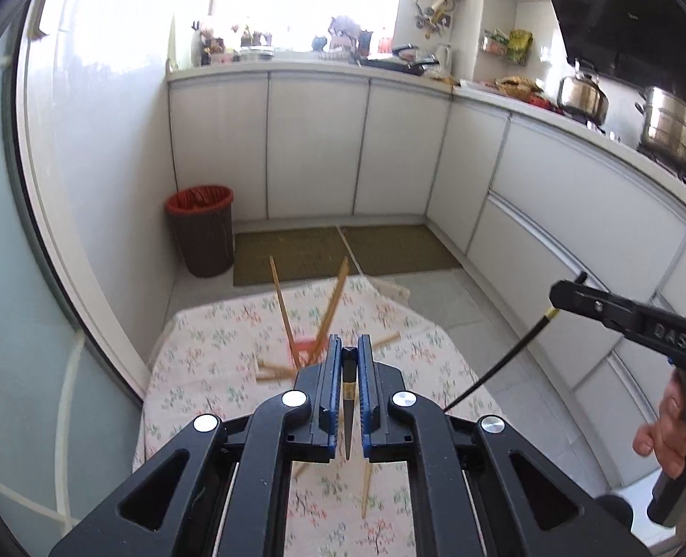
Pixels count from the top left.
Quick one: the spot at (369,451) or the spot at (344,105), which is farther out from the camera?
spot at (344,105)
Quick one: the spot at (267,242) or the spot at (230,275), which is farther out from the camera?
spot at (267,242)
Quick one: the spot at (182,62) or the spot at (322,287), which is farther out from the camera?
spot at (182,62)
